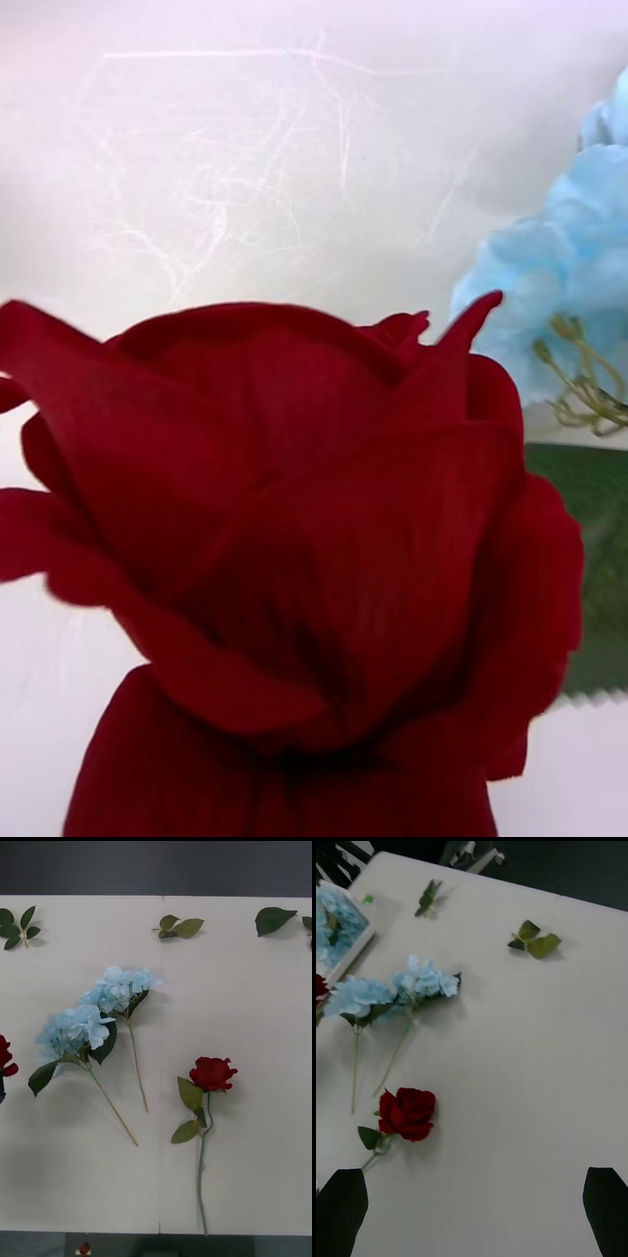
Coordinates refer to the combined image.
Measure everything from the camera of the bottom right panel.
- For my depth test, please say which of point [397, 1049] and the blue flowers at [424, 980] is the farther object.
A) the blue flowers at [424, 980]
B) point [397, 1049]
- B
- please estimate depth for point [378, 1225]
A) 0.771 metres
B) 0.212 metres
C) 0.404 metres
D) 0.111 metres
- C
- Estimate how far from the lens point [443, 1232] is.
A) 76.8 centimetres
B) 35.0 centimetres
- B
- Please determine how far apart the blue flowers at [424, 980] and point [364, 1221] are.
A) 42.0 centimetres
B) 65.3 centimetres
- A
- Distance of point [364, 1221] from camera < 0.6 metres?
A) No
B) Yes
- B
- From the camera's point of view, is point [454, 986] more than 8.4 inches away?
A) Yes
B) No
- A
